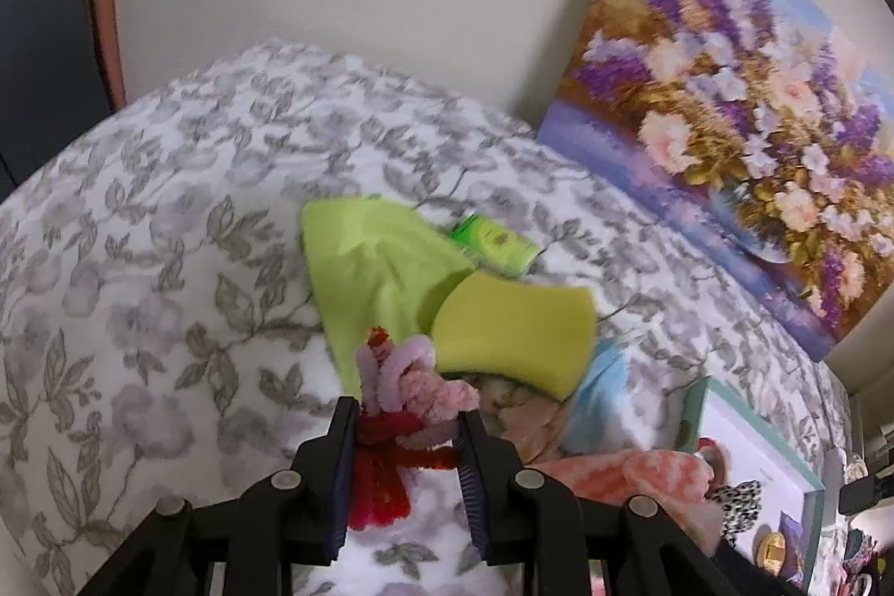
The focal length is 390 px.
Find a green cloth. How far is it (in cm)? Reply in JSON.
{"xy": [384, 267], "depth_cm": 27.7}
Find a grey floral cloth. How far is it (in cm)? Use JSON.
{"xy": [129, 338], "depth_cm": 23.3}
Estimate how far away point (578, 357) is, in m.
0.202
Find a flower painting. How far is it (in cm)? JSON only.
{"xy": [693, 103], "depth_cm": 30.0}
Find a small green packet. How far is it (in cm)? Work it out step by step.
Position in the image: (485, 239)
Opposite edges: (458, 226), (530, 264)
Size in the image = √((530 − 458)² + (264 − 226)²) = 81 px
Actual size ≈ 6.5 cm
Depth = focal length × actual size / size in the image = 390 × 6.5 / 81 = 31.3 cm
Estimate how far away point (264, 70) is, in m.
0.467
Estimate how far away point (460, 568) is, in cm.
19.1
